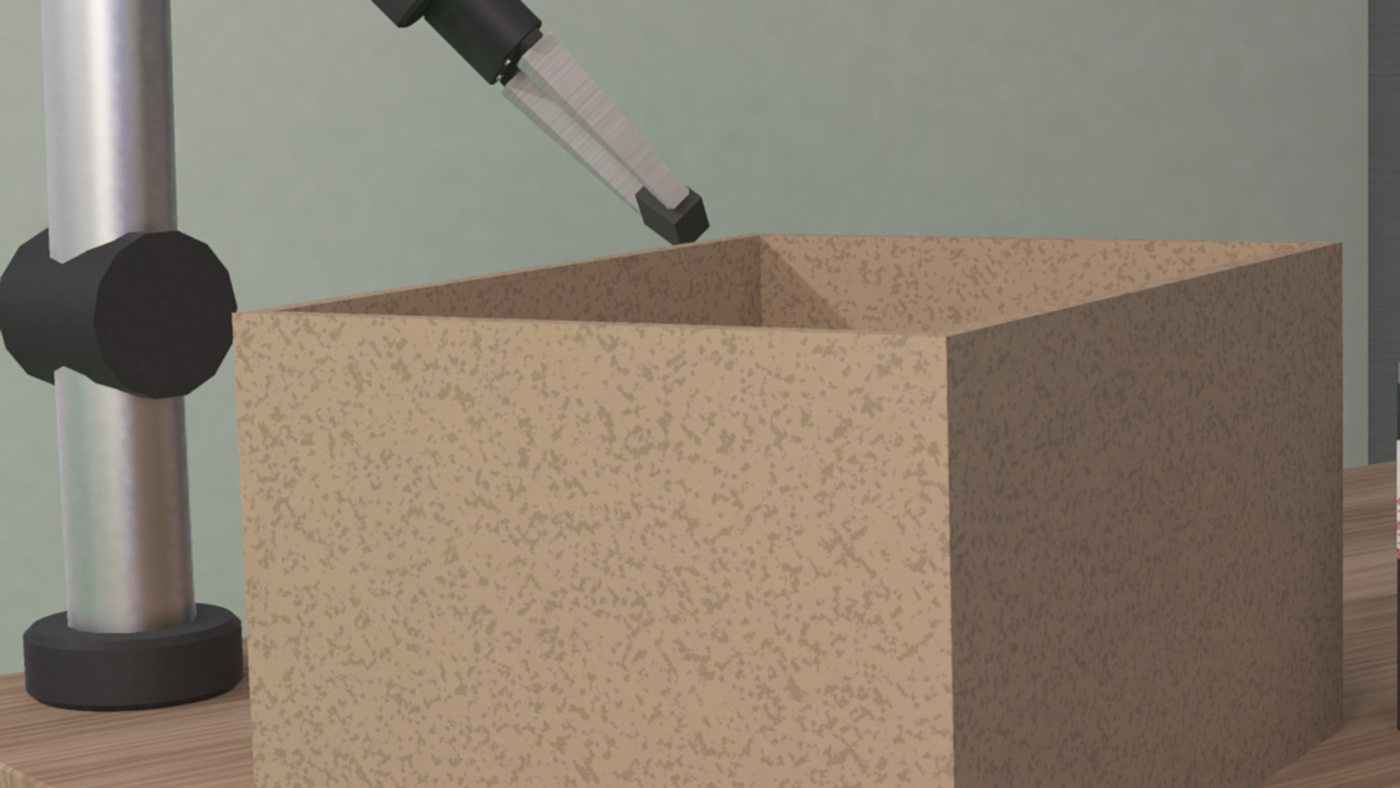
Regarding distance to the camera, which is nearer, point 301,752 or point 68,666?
point 301,752

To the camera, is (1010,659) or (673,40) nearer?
(1010,659)

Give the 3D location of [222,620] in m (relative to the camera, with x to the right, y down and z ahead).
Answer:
(-0.238, 0.113, 1.510)

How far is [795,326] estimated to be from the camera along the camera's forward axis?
1.47 m

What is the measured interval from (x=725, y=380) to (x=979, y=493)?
9.6 cm

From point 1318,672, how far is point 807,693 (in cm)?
37.6

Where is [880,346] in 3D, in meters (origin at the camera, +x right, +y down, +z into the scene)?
(0.060, -0.016, 1.012)

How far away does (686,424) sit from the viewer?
1.05 metres

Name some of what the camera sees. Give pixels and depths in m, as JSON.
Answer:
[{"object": "block", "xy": [676, 219], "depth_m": 1.726}]

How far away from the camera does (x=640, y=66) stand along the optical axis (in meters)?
4.34

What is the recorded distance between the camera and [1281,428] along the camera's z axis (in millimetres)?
1282

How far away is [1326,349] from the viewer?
1.33 meters

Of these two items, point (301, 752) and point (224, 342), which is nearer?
point (301, 752)

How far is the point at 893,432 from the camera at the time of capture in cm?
101.3

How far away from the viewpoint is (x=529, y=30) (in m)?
1.70

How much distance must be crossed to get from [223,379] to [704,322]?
2679mm

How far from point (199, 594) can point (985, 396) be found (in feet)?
10.26

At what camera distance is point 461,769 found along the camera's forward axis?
3.681 feet
